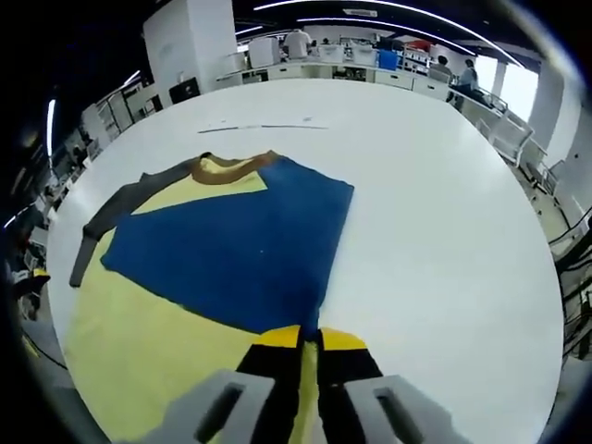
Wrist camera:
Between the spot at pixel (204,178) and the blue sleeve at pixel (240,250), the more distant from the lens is the spot at pixel (204,178).
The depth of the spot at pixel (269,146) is 27.1 cm.
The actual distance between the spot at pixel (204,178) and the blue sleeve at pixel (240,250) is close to 14.5 cm.
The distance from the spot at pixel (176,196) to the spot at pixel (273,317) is 20.7 cm.
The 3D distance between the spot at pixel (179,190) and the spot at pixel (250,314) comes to 20.5 cm.
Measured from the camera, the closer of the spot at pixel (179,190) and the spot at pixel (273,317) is the spot at pixel (273,317).
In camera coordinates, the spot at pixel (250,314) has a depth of 11.9 cm.
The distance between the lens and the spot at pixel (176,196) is 21.2 cm.
